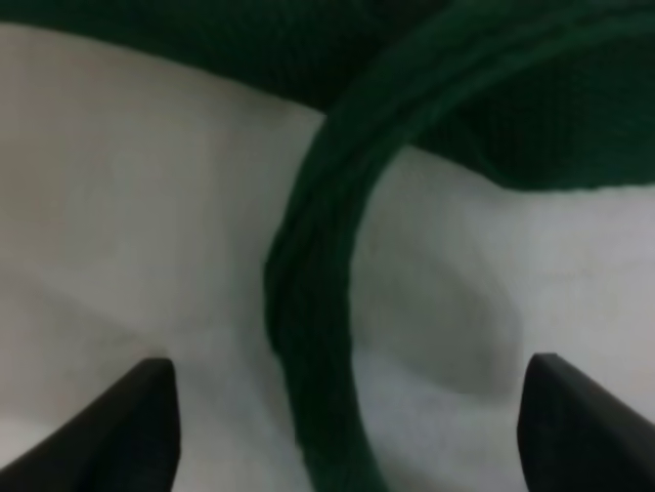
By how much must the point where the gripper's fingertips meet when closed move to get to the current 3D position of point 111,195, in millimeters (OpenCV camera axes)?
(-51, -42, 9)

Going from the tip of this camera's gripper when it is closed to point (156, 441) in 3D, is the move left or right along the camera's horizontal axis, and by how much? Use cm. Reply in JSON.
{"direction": "left", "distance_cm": 3.4}

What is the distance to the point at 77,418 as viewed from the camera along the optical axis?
0.318 feet

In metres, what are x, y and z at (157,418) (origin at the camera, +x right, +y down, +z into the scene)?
(-0.031, 0.029, 0.109)

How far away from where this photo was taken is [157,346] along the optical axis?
0.464 ft

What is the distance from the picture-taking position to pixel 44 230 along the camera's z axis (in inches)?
5.31

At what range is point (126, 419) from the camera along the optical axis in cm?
9.6

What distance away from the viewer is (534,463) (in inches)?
4.61

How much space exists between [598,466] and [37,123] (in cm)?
12.2

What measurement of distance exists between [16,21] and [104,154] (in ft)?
0.097

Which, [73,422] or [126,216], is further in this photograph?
[126,216]

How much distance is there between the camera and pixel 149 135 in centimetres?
12.9

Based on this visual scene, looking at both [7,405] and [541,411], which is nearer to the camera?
[541,411]

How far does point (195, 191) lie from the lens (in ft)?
0.433

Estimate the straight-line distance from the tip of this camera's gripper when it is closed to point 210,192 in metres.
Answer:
0.052

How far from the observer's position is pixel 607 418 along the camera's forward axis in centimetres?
9.5

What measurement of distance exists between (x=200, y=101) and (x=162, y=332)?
5.2 cm

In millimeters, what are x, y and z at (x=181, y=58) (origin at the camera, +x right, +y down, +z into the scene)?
(-30, -38, 123)

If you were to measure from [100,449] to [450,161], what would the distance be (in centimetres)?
8.3

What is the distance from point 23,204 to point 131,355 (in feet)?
0.132

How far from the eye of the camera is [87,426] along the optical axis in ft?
0.308

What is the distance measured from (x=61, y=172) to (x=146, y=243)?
0.074 ft

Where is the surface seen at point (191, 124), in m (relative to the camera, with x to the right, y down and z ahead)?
(-0.029, -0.026, 0.129)
